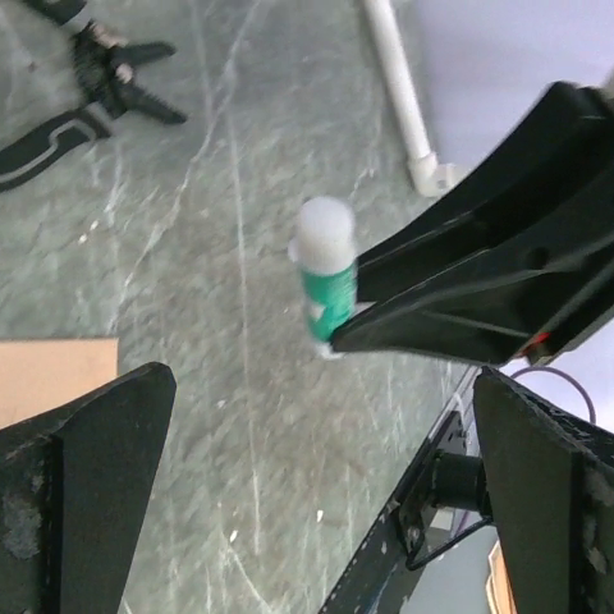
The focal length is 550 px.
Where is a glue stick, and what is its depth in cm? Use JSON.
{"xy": [322, 243], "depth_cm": 17.3}
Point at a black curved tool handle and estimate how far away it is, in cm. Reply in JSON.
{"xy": [3, 172], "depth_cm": 25.6}
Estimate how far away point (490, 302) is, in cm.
21.8
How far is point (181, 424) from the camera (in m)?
0.354
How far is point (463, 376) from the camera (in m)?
0.777
